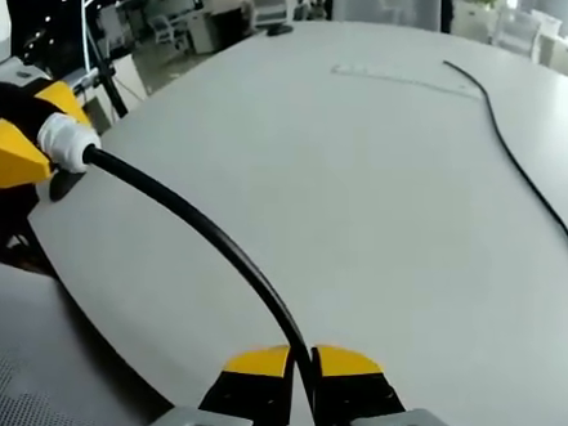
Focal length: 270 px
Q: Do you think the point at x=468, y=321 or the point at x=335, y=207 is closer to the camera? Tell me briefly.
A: the point at x=468, y=321
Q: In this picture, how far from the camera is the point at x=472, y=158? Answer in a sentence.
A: It's roughly 0.278 meters from the lens.
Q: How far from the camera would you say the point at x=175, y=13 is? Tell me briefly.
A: Looks like 3.781 meters.
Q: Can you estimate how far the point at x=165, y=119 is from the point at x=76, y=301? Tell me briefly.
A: Approximately 0.385 meters.
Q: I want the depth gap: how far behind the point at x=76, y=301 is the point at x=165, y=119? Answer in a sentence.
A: Depth difference is 0.251 meters.
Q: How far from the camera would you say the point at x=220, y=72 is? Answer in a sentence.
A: It's 0.617 meters away.
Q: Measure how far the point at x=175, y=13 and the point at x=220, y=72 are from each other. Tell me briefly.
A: Estimated: 4.989 meters.
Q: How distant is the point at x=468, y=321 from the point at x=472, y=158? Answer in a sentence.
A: I get 0.211 meters.
